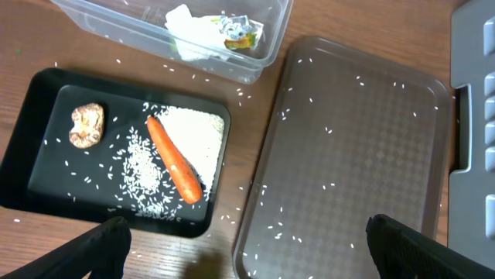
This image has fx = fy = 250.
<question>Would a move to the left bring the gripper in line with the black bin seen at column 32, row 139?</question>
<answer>yes</answer>
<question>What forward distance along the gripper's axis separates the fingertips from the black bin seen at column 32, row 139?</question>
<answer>I'd say 9.2in.</answer>
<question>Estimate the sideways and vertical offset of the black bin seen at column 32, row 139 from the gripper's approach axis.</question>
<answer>Shift 11.7in left and 3.1in down.</answer>
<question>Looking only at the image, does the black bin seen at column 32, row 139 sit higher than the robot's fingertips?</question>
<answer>Yes.</answer>
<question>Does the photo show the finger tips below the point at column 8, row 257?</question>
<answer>No.</answer>
